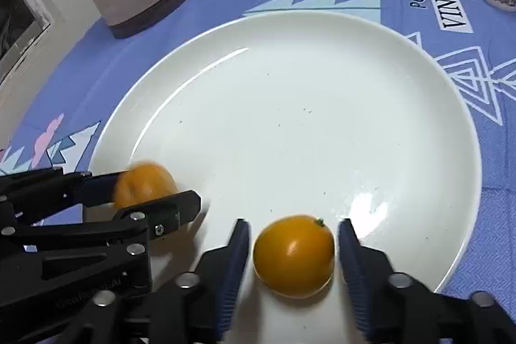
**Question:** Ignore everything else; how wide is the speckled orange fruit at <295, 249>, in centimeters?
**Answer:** 3.3 centimeters.

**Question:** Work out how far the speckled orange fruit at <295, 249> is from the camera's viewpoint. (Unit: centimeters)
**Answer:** 10.1 centimeters.

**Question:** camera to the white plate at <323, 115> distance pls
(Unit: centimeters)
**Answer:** 19.2 centimeters.

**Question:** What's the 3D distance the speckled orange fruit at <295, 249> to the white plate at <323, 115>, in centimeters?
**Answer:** 11.3 centimeters.

